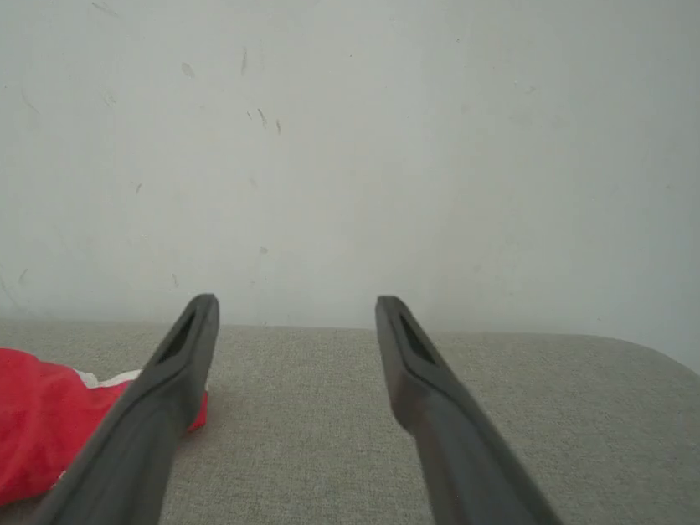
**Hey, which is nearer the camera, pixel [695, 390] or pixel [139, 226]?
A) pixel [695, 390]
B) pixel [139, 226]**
A) pixel [695, 390]

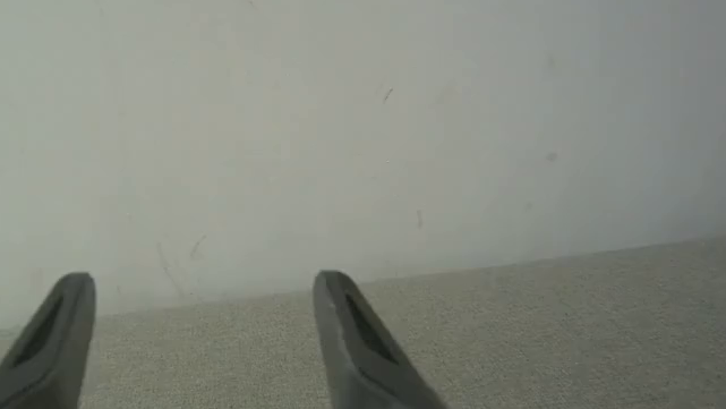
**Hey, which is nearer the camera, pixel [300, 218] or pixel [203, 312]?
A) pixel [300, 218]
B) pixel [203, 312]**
B) pixel [203, 312]

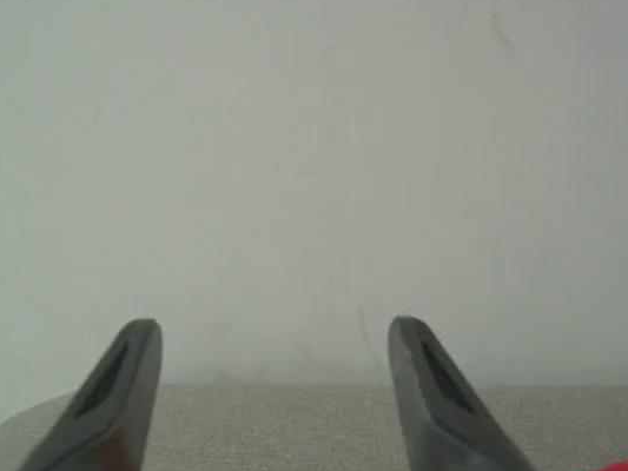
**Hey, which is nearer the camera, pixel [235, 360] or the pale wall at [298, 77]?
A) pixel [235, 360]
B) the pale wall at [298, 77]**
B) the pale wall at [298, 77]

